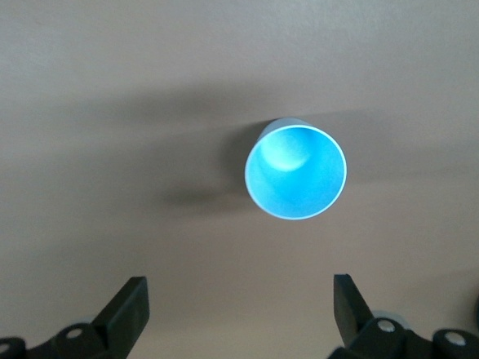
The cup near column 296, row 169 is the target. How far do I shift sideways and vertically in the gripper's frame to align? Right 0.045 meters, then up 0.037 meters
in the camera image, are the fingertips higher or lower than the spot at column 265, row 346 Higher
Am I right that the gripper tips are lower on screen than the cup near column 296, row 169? Yes
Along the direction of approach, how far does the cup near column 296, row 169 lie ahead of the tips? 0.154 meters
